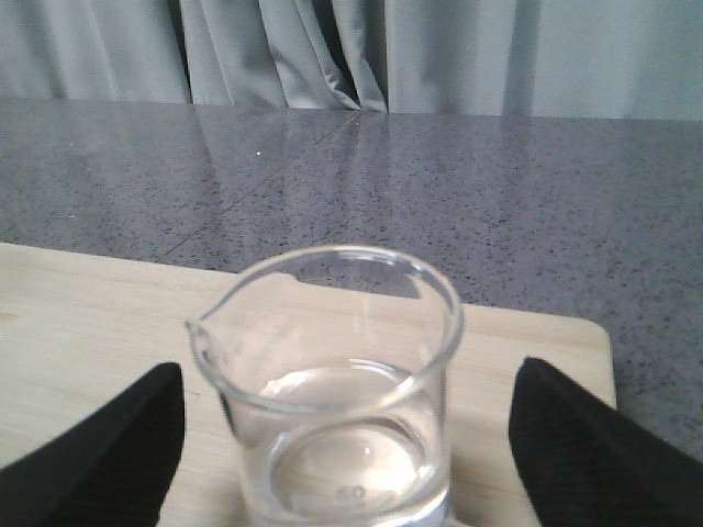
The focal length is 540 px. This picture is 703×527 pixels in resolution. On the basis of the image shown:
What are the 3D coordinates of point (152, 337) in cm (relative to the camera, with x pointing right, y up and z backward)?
(-7.3, -3.1, -19.4)

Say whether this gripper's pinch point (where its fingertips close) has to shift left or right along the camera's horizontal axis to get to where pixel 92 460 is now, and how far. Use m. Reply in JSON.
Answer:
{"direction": "left", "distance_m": 0.039}

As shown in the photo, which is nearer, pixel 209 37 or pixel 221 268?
pixel 221 268

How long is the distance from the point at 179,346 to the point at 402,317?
79mm

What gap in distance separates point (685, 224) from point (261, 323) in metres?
0.24

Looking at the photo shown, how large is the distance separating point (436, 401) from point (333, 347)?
4.0cm

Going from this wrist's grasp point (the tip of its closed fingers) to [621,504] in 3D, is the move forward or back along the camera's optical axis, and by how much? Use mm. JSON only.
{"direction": "back", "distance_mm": 39}

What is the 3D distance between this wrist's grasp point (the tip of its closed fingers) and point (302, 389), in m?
0.04

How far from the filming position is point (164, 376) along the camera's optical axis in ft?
0.34

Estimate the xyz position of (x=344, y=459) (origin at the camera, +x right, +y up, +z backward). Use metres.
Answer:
(-0.003, -0.052, -0.135)

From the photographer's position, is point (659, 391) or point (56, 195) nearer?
point (659, 391)

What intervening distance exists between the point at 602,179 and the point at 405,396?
0.26m

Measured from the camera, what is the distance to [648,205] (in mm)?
304

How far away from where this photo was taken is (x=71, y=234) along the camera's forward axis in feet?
1.05

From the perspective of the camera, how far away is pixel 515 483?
0.13 meters

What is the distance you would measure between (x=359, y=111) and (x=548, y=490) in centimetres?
46.4

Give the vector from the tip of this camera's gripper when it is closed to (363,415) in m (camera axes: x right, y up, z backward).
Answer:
(0.001, -0.003, 0.004)

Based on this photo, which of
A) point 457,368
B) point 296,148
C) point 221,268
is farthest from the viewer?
point 296,148

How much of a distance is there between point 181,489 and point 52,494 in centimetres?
7.4

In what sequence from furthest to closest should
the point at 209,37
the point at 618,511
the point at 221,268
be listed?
the point at 209,37, the point at 221,268, the point at 618,511

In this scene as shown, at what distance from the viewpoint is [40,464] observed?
75 mm

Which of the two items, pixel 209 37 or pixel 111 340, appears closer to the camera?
pixel 111 340

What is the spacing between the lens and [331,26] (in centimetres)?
49.9

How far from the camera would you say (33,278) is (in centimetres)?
23.9

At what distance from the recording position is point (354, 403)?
4.08 inches

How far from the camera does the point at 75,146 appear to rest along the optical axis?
0.48 metres

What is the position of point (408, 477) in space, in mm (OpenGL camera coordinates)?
(13, -55, -132)
